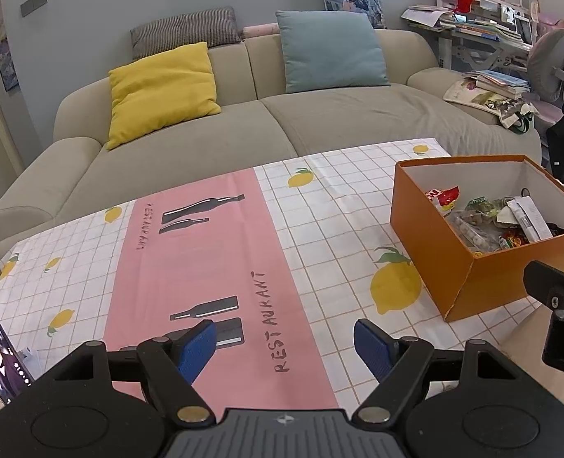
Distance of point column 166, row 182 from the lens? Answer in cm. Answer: 73.7 centimeters
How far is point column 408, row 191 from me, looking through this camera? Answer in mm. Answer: 405 millimeters
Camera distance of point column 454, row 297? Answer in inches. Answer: 12.2 inches
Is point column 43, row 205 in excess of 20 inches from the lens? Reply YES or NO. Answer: YES
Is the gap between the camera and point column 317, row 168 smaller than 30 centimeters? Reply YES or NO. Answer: NO
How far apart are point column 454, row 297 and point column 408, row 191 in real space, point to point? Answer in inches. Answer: 6.5 inches
